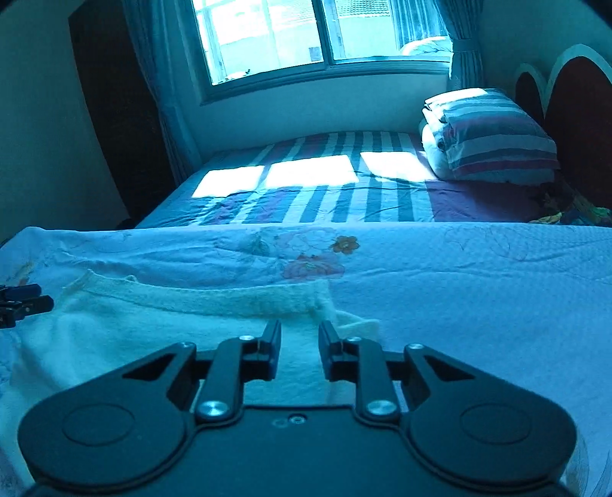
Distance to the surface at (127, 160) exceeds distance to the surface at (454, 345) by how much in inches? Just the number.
68.4
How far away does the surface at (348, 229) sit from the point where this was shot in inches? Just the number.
11.6
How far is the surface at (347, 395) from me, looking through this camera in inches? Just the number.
6.0
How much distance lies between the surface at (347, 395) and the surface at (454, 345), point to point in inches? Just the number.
3.2
